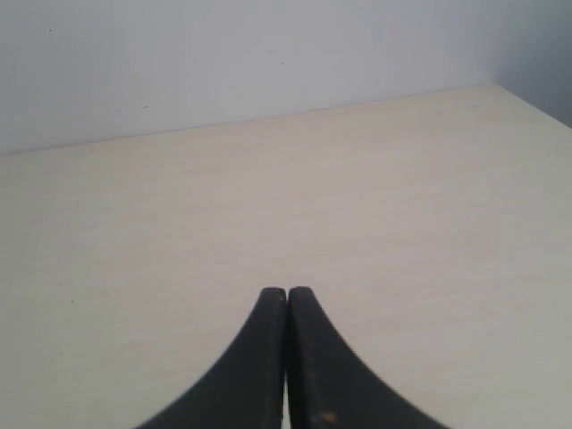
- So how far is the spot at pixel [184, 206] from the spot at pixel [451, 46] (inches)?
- About 18.3 in
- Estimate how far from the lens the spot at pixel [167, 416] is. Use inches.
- About 2.5 in
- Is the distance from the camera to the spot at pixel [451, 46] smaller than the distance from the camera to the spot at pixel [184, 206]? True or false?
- False
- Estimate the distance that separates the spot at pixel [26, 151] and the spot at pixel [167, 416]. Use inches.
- About 29.4 in
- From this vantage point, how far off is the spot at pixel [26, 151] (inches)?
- About 27.4 in
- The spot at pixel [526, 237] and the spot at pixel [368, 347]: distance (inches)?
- About 7.7 in
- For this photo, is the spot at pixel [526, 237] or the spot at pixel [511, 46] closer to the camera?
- The spot at pixel [526, 237]
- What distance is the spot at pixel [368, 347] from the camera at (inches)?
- About 12.7 in
